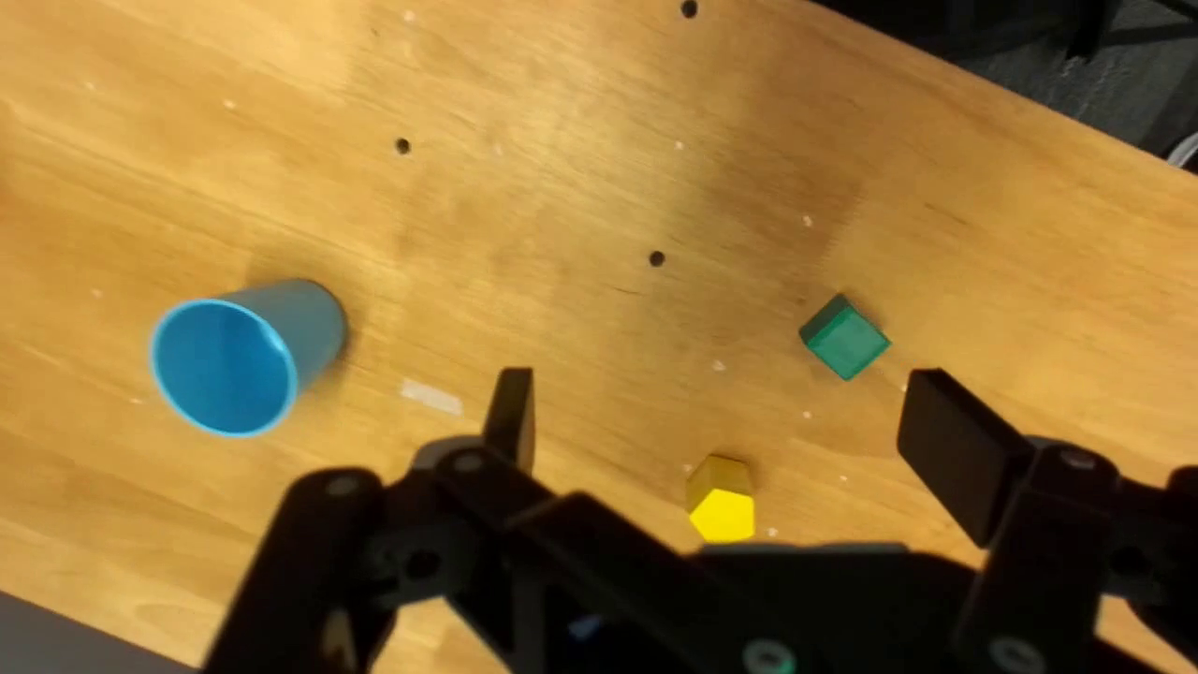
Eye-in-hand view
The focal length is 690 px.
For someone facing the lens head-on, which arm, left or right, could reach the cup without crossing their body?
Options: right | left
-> right
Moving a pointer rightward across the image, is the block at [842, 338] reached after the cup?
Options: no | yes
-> yes
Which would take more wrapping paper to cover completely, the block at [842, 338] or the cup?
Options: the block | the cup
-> the cup
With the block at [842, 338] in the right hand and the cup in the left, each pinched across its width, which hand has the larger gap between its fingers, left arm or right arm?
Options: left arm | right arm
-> left arm
